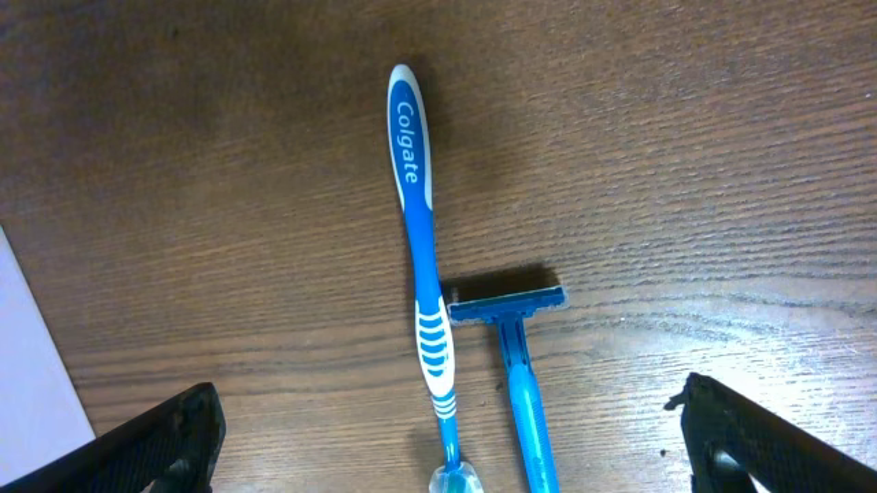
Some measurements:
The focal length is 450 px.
**Question:** to point at the toothbrush seen at x=417, y=206 how must the gripper move in left right and up down
**Answer:** 0.6 centimeters left / 2.1 centimeters up

**Question:** gripper pushed 2.9 centimeters where it points... still short of the toothbrush seen at x=417, y=206?
**Answer:** Yes

